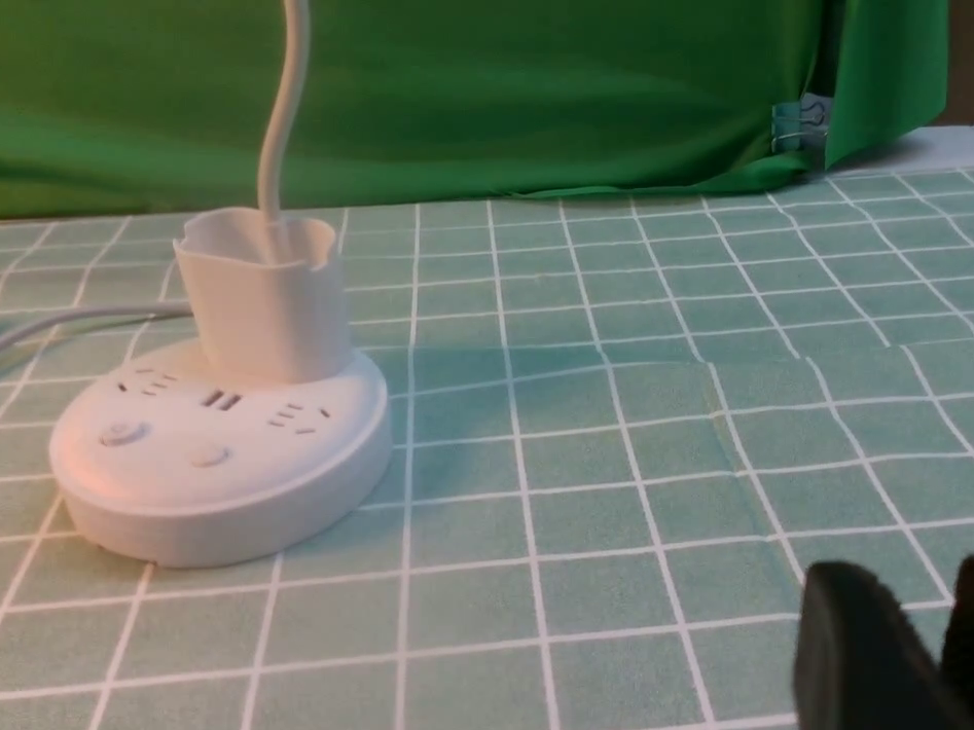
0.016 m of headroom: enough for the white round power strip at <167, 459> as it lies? no
